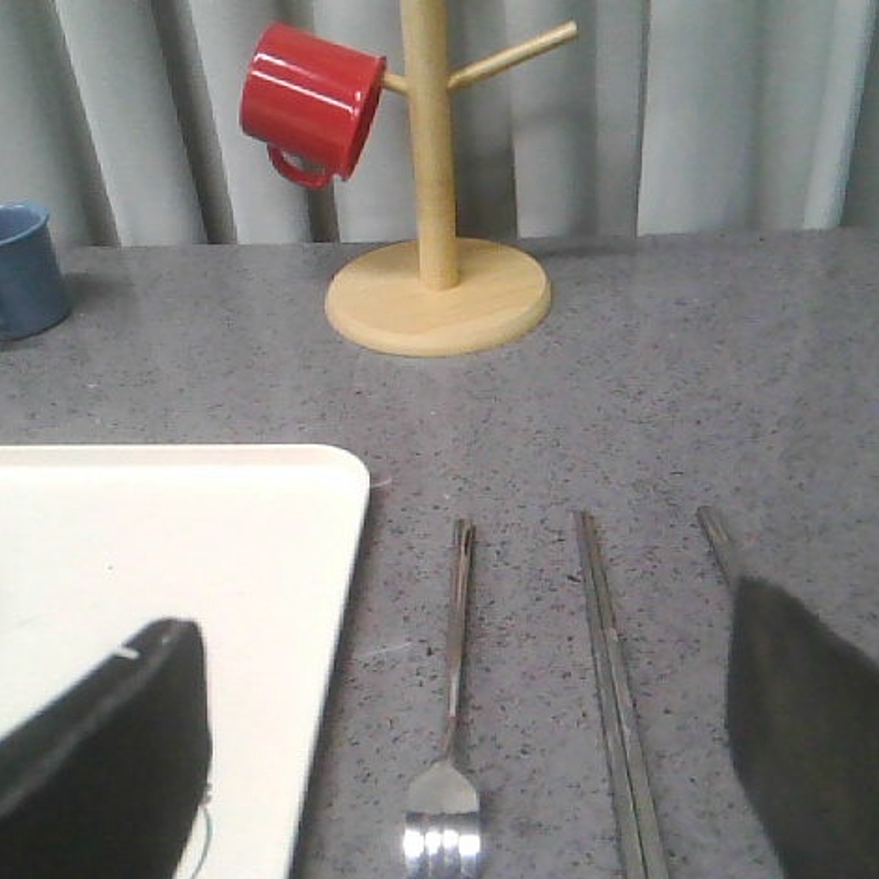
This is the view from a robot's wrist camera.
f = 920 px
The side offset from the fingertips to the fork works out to 8 mm to the left.
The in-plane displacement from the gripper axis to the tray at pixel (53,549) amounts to 189 mm to the left and 130 mm down.
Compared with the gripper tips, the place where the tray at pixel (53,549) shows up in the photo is higher.
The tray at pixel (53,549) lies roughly 360 mm from the fingertips.
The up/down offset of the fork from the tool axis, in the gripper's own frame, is 159 mm down.
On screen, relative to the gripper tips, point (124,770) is lower.
